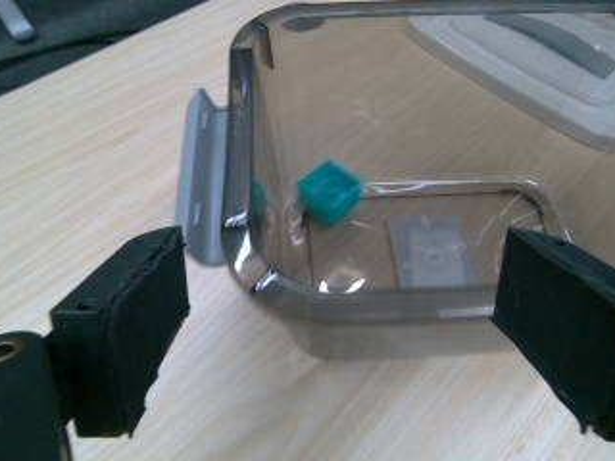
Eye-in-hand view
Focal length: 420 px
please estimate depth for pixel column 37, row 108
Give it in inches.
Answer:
13.8 inches
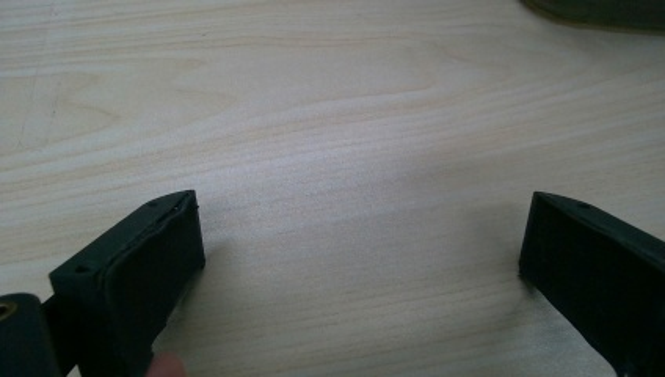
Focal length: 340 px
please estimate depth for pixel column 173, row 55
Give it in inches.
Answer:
5.3 inches
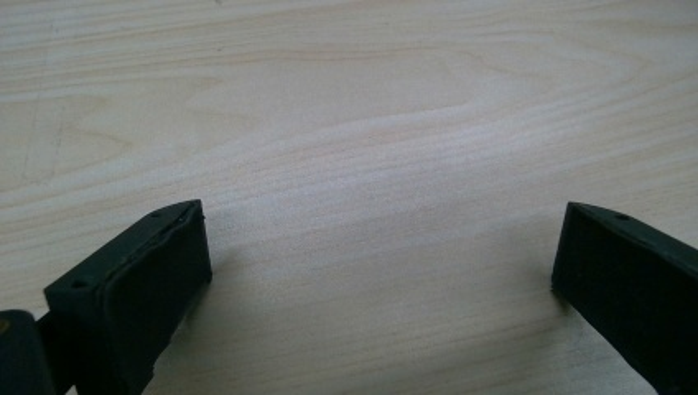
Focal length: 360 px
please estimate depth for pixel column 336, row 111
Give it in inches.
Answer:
4.8 inches
